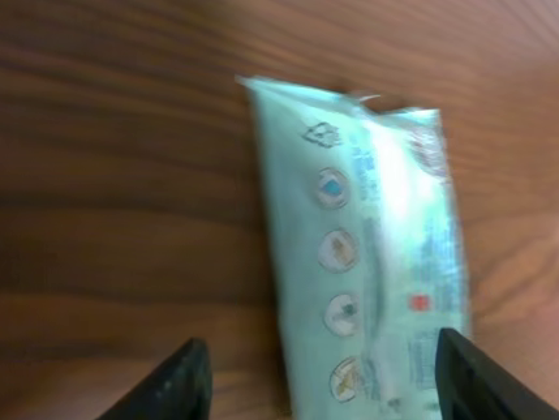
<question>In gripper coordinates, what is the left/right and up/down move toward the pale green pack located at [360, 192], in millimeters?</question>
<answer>right by 15; up by 21</answer>
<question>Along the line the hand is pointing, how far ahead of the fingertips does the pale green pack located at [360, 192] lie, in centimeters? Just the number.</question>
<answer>5.6</answer>
